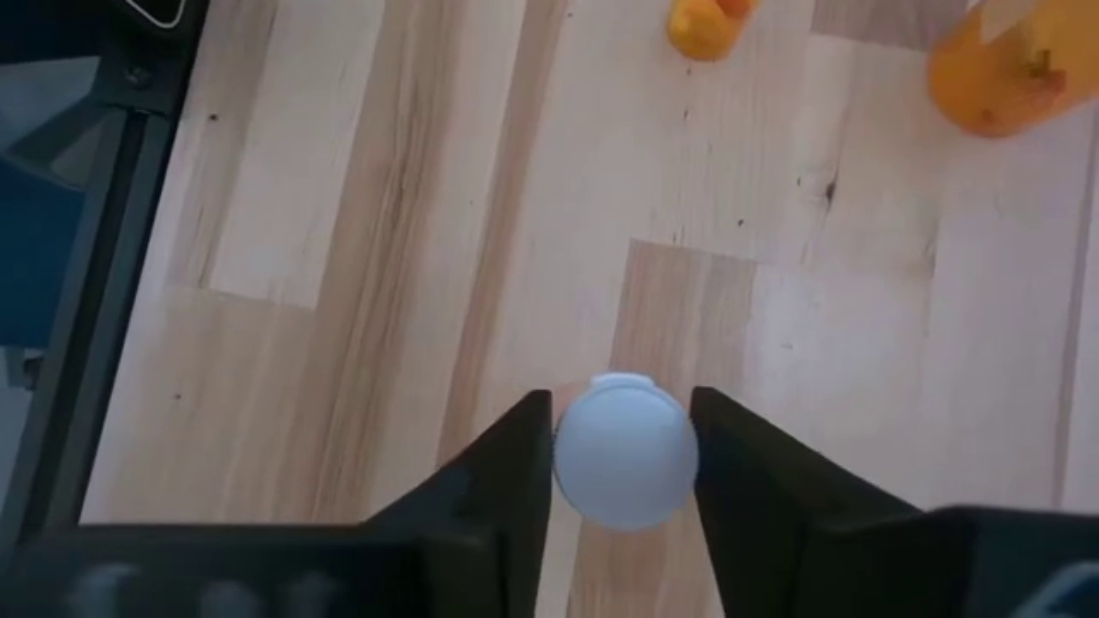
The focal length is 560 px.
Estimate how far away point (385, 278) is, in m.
0.168
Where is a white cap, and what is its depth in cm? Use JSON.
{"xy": [627, 440], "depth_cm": 9.8}
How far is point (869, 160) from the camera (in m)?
0.168
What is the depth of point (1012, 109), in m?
0.155
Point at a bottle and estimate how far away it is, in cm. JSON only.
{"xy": [1013, 67], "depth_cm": 14.6}
